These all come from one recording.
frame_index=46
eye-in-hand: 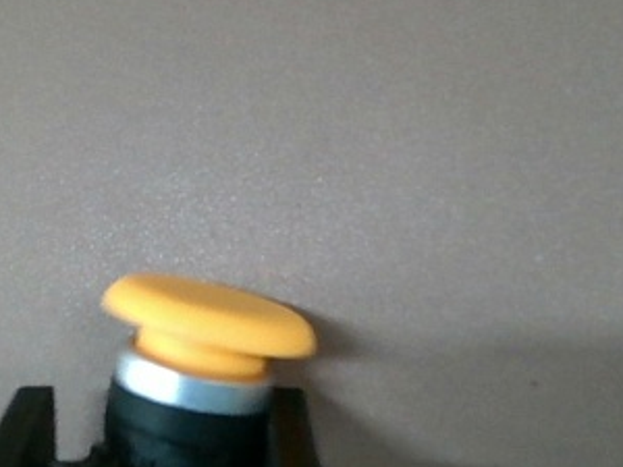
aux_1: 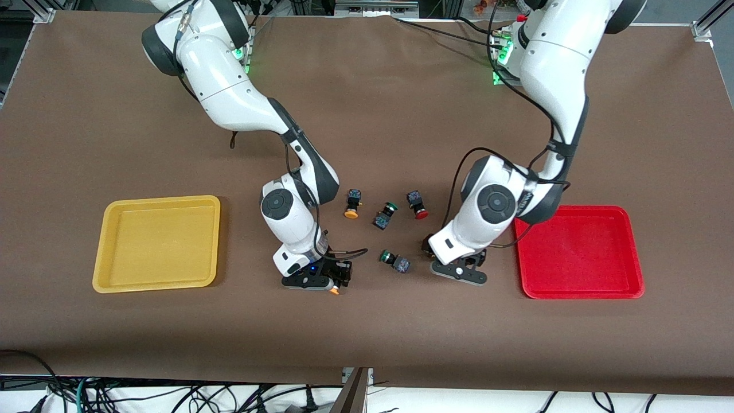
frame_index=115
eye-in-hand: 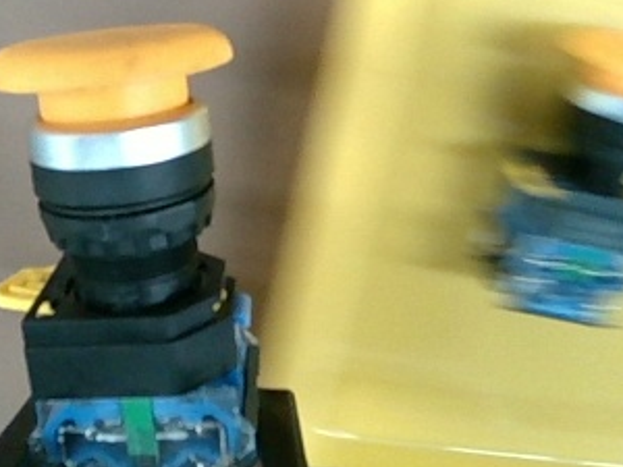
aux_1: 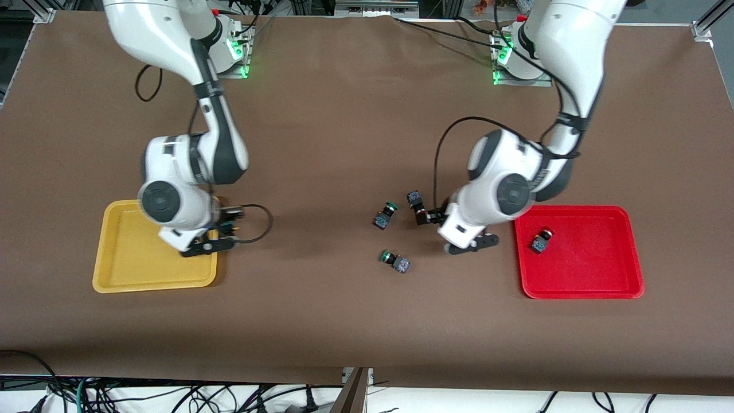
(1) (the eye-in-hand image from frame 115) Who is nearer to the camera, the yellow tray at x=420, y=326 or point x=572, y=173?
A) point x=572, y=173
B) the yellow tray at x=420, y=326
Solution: A)
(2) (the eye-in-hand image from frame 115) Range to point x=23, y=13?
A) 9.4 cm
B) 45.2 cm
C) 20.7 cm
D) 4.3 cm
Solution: C)
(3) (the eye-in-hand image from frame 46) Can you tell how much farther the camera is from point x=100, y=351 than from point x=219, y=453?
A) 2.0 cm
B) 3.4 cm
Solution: B)
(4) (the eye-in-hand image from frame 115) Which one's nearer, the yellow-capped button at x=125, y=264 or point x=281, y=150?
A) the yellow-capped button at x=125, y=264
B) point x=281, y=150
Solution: A)
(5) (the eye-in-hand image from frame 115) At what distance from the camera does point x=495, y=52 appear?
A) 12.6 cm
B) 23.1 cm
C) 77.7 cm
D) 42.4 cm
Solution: B)
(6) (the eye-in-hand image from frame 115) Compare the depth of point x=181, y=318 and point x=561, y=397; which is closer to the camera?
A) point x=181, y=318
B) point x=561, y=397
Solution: A)
